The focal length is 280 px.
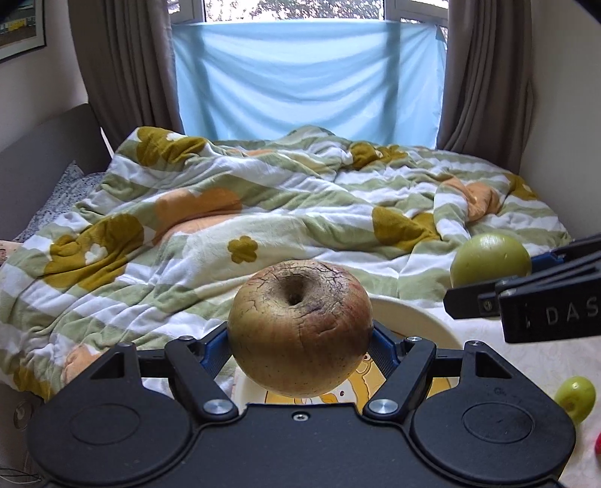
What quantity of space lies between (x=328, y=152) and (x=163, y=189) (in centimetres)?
55.4

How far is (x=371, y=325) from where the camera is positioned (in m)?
0.121

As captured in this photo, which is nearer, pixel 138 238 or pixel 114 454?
pixel 114 454

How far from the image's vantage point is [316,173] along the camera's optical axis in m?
0.774

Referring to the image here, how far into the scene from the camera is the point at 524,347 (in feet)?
0.726

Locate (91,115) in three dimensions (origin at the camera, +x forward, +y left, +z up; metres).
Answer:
(0.928, 1.007, 0.707)

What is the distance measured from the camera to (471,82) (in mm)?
871

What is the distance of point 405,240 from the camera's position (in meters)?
0.598

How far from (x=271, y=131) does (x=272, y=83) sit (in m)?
0.250

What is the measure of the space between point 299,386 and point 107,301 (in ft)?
1.963

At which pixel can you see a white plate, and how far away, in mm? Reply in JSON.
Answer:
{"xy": [417, 318], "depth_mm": 232}

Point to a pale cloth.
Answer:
(505,351)

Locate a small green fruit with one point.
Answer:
(575, 398)

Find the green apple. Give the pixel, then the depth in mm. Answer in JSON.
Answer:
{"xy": [488, 259], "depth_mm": 124}

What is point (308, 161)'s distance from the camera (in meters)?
0.855

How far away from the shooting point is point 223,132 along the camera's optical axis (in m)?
1.269

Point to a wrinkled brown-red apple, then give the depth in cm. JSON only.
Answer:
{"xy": [301, 327], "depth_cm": 10.6}

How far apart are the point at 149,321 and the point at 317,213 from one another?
0.441 m

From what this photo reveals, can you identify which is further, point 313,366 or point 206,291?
point 206,291

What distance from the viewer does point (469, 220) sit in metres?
0.672

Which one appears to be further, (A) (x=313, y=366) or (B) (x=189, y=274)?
(B) (x=189, y=274)

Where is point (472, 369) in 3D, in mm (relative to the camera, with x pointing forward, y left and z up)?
(72, -54, -34)
